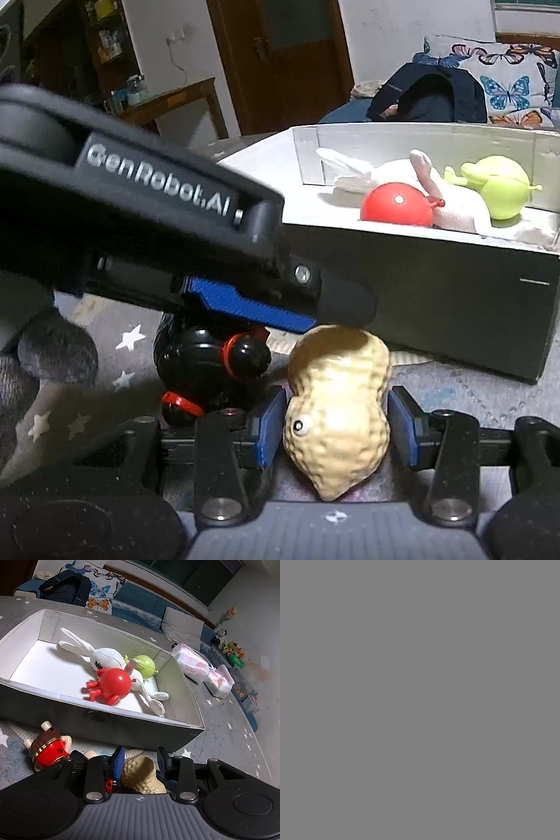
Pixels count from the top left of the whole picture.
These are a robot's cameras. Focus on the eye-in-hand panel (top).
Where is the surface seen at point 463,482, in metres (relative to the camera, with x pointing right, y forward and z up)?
(0.032, 0.058, -0.037)

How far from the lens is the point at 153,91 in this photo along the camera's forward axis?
2.51 metres

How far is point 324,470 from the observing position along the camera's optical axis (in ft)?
0.37

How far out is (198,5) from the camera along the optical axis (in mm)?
2015

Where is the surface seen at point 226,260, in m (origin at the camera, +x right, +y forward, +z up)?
(-0.014, 0.099, 0.005)

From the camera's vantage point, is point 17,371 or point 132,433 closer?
point 132,433

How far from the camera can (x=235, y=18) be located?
6.687ft

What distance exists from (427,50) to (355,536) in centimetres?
183.4

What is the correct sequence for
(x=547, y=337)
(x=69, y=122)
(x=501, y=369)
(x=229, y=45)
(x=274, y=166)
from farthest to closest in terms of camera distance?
(x=229, y=45), (x=274, y=166), (x=501, y=369), (x=547, y=337), (x=69, y=122)

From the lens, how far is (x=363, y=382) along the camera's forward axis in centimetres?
13.3

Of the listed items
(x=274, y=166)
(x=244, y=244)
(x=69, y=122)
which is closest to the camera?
(x=69, y=122)

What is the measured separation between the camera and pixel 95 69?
3.05 m

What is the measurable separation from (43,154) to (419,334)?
17.0cm

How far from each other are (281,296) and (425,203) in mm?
156

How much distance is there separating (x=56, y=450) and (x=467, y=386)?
9.24 inches

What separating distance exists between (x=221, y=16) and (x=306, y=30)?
0.53 meters

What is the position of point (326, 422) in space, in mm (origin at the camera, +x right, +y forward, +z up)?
(14, 118, -45)

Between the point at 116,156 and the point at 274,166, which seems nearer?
the point at 116,156

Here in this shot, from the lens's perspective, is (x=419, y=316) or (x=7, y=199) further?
(x=419, y=316)

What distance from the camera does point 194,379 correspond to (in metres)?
0.17

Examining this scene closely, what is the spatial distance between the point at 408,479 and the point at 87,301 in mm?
318

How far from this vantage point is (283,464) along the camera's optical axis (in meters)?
0.16

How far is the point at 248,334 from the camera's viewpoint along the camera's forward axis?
0.18 metres
